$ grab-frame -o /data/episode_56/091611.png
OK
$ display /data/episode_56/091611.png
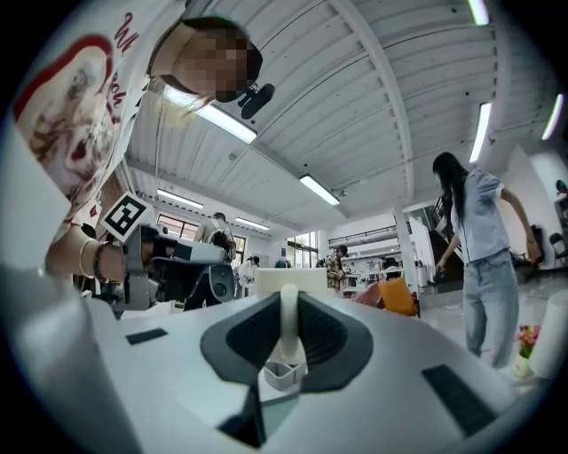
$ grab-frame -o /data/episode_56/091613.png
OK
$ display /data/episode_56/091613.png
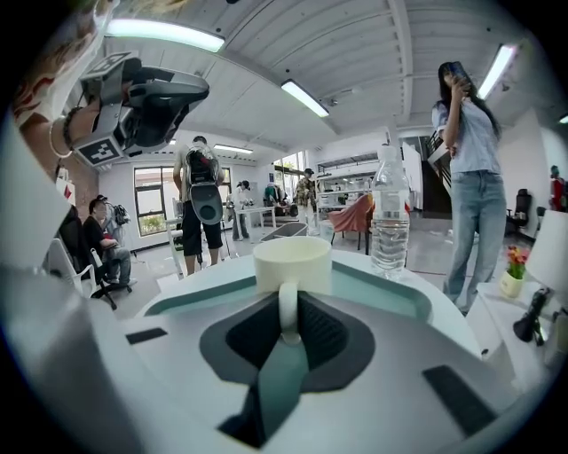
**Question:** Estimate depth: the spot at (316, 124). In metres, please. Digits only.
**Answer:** 3.08

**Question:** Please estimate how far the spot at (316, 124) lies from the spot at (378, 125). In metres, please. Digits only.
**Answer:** 1.67

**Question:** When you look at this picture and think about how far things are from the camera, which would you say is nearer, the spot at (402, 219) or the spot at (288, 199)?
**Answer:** spot at (402, 219)

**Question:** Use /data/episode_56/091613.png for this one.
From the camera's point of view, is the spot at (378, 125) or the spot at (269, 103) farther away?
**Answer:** spot at (378, 125)

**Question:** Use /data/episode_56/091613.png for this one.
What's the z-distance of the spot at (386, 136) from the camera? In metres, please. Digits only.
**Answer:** 5.88

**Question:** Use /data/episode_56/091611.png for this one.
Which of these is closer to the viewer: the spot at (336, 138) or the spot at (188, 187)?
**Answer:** spot at (336, 138)

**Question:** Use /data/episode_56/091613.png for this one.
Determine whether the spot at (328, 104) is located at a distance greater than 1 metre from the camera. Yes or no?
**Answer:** yes

